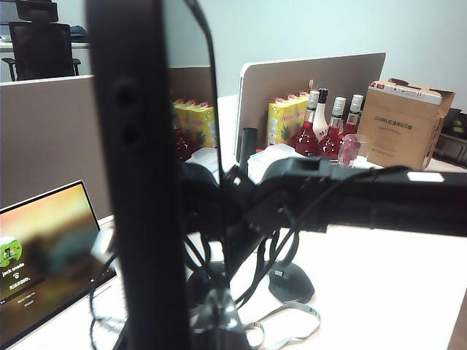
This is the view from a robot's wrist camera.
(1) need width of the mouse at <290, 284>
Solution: 8.4 centimeters
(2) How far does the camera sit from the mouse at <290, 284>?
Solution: 63.6 centimeters
